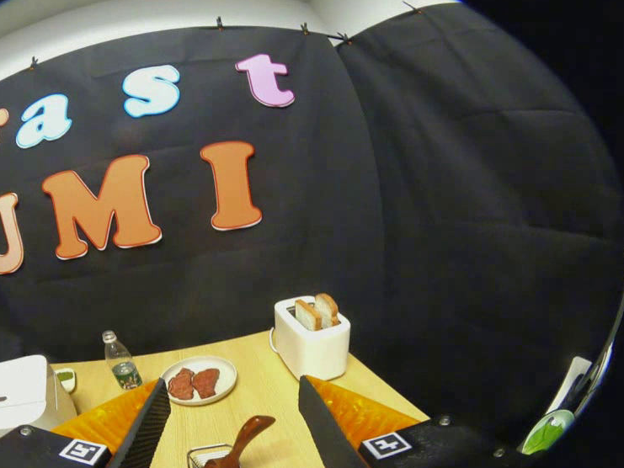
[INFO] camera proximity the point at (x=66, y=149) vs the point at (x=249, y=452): The point at (x=249, y=452)
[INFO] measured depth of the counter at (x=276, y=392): 50.0 cm
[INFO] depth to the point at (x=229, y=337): 84.2 cm
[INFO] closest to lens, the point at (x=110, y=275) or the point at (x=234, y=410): The point at (x=234, y=410)
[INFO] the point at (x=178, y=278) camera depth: 74.8 cm
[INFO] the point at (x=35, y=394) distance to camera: 18.8 cm
